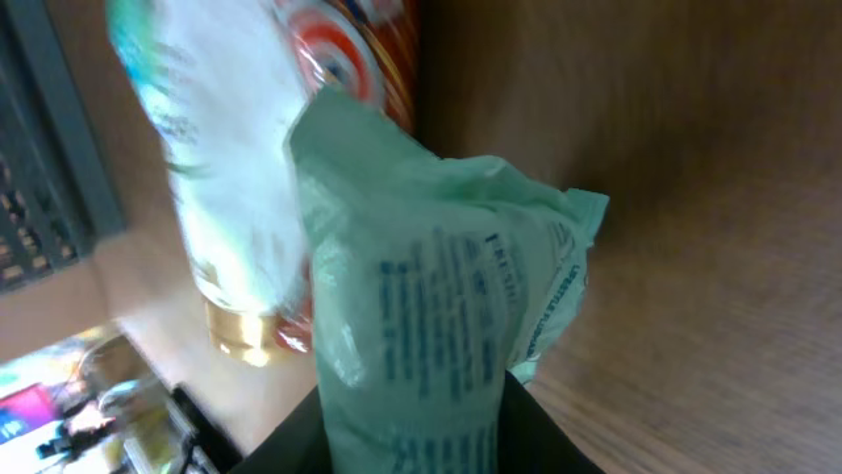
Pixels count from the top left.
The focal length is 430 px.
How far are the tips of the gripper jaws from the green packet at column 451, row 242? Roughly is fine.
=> 0.05 metres in a straight line.
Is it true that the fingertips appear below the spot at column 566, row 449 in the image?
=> No.
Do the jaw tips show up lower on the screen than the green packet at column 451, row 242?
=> Yes.
